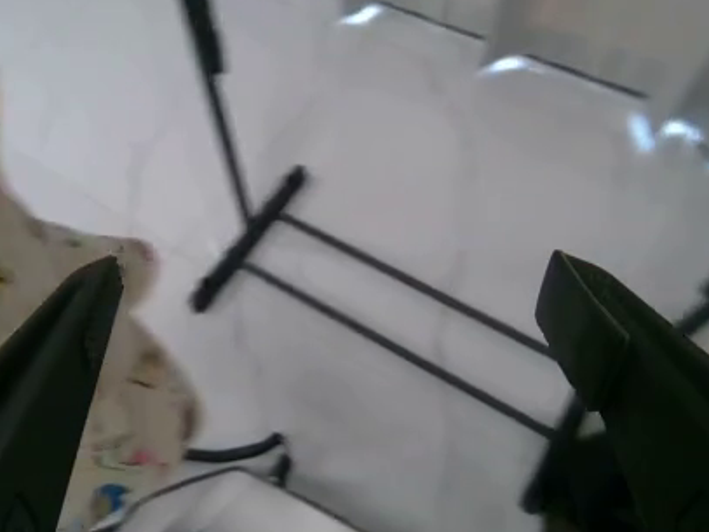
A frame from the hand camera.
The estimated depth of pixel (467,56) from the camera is 1.5 m.
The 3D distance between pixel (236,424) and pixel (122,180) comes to 0.6 m.
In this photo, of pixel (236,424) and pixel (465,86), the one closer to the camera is pixel (236,424).
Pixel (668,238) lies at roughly 1.2 m from the camera.
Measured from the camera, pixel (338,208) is 1.2 m away.
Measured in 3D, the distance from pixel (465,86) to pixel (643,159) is 0.4 m.
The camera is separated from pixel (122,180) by 1.3 m.
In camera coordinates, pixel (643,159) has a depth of 1.3 m.
